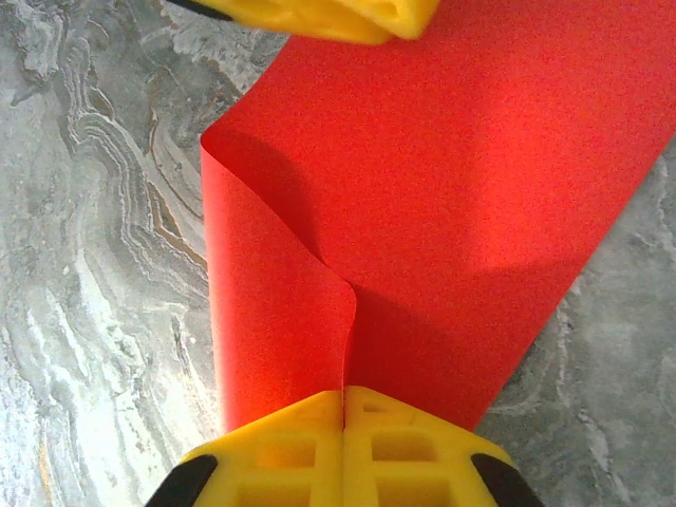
Prompt: Tell me the distance from the viewpoint to the surface at column 437, row 199. In cm, please. Return JSON.
Response: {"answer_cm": 9.5}

Prompt: Need the closer of the surface at column 447, row 73 and the surface at column 233, row 438 to the camera. Return JSON.
Response: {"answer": "surface at column 233, row 438"}

Prompt: How far is the surface at column 615, row 110 from where the picture was taken? In cm, please. Return JSON.
Response: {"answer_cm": 8.6}

Prompt: Tell which is farther away: the surface at column 194, row 419 or the surface at column 119, row 179. Return JSON.
Response: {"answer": "surface at column 119, row 179"}

Prompt: how far away is the surface at column 0, row 226 from the camera in this shot
In cm, please. Return JSON.
Response: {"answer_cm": 14.3}

